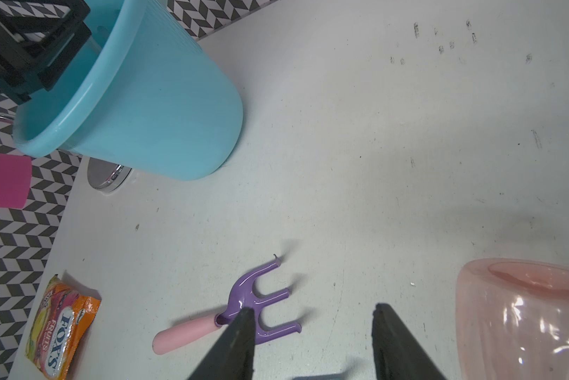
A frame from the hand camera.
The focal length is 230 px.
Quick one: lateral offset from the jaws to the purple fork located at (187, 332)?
13.9 cm to the left

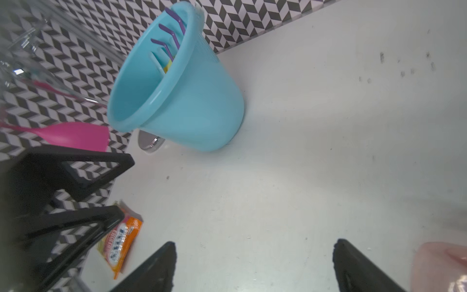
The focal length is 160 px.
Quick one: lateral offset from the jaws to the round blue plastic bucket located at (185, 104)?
9.1 cm to the left

